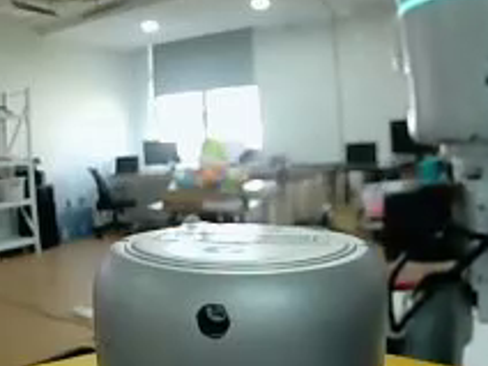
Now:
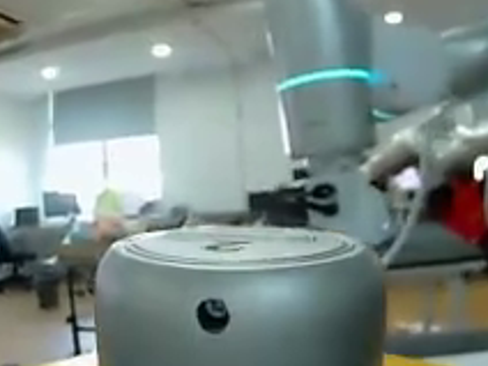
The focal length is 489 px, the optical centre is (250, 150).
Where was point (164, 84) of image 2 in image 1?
[263, 36]
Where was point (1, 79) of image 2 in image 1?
[101, 33]
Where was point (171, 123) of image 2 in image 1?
[270, 73]
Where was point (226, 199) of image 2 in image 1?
[325, 149]
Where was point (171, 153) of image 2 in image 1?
[271, 103]
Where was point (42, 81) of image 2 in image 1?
[142, 35]
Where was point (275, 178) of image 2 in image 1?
[373, 129]
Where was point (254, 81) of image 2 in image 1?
[352, 34]
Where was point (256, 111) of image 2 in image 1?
[354, 63]
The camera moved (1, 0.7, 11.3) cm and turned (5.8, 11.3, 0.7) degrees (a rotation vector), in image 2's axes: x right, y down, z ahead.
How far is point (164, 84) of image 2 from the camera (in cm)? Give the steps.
Match in image 1: (263, 36)
Lens distortion: small
Corrected for the turn = (263, 36) rotated by (-5.8, -11.3, -0.7) degrees = (165, 86)
Parallax in y = 86 - 84 = 2 px, too small to triangulate
Depth ≈ 548.1 cm
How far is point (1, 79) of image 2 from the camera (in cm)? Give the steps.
Match in image 1: (101, 33)
Lens distortion: too large to triangulate
Depth ≈ 506.5 cm
